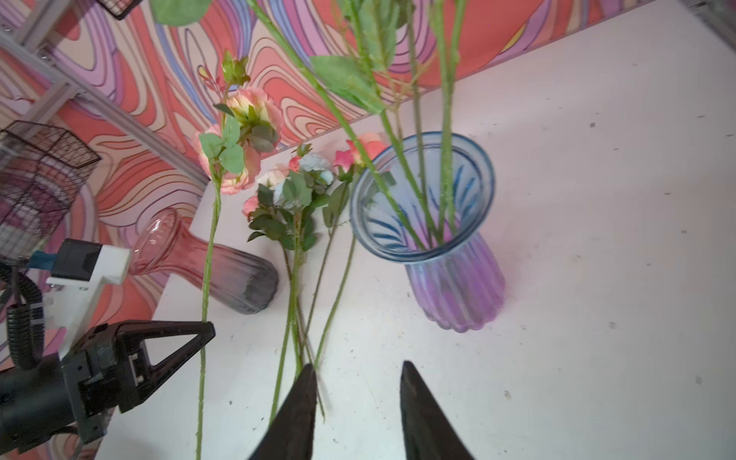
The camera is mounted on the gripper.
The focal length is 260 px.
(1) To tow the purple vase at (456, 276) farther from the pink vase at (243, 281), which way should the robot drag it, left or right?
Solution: Right
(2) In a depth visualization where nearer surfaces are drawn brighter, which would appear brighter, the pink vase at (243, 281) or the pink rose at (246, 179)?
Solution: The pink rose
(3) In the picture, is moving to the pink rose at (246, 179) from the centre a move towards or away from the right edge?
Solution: Away from
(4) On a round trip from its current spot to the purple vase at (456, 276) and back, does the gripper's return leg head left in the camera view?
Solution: Yes
